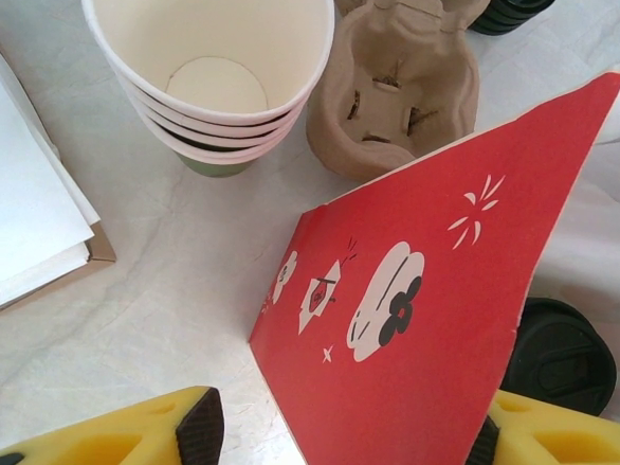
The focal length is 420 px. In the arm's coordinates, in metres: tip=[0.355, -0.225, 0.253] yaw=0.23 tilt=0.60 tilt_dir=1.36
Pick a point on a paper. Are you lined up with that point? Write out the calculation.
Paper: pixel (384, 334)
Where the gripper would land if it went straight down: (246, 322)
Offset right in the picture: about 0.018 m
Offset up in the picture: about 0.014 m (as if seen from straight overhead; perspective puts the point's pixel below the landing spot)
Picture right, in the arm's axes = (cos(yaw), sin(yaw)) = (cos(0.23), sin(0.23)) = (0.974, 0.228)
Picture up, in the arm's axes = (-sin(yaw), cos(yaw)) = (-0.228, 0.974)
Move = offset right * picture right + offset up * picture up = 0.018 * (0.974, 0.228) + 0.014 * (-0.228, 0.974) = (0.014, 0.018) m
Target = tip + move = (0.355, -0.225) + (0.014, 0.018) = (0.369, -0.207) m
Distance to move = sqrt(0.014^2 + 0.018^2) = 0.023 m
Lined up (within 0.02 m)? 0.023 >= 0.02, so no
